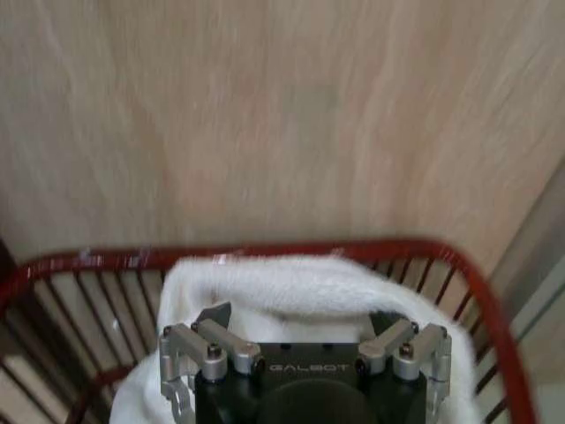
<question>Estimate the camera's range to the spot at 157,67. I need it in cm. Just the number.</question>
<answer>19.8</answer>
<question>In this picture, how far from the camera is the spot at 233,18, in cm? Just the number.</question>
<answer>18.7</answer>
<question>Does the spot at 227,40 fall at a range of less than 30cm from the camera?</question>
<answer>yep</answer>
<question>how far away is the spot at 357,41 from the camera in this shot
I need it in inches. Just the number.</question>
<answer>7.8</answer>
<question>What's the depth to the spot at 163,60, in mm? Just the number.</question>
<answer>196</answer>
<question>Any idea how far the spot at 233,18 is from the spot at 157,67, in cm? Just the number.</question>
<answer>5.9</answer>
